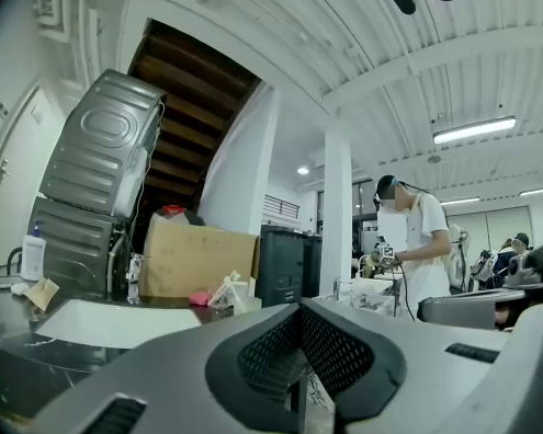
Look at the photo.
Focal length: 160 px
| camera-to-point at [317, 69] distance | 1.3 metres |
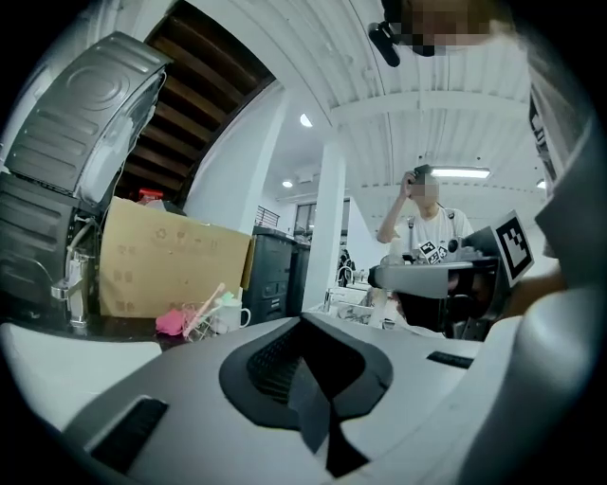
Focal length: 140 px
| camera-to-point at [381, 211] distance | 3.7 metres |
